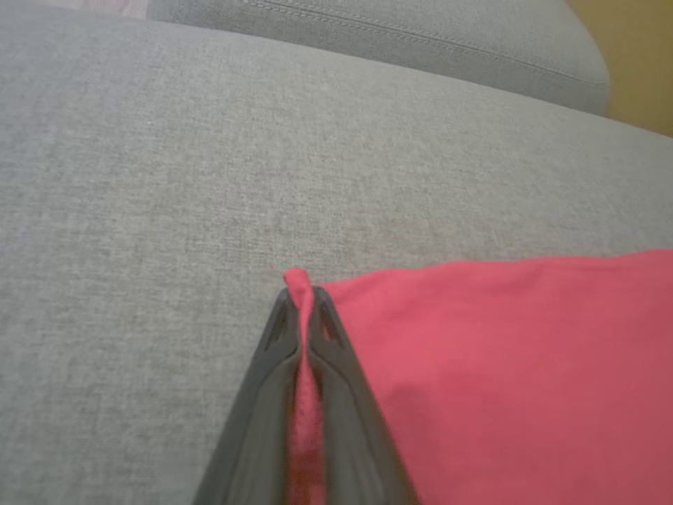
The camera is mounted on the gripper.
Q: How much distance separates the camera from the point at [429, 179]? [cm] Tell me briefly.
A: The z-distance from the camera to the point at [429, 179] is 15.5 cm.
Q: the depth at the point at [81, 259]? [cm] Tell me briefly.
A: The z-distance from the camera to the point at [81, 259] is 9.2 cm.
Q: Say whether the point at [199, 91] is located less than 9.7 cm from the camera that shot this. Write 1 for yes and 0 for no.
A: 0
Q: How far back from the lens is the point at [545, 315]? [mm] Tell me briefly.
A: From the viewpoint of this photo, the point at [545, 315] is 118 mm away.
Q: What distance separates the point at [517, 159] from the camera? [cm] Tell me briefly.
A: From the viewpoint of this photo, the point at [517, 159] is 18.6 cm away.
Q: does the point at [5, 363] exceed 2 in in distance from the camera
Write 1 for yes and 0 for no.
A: 1
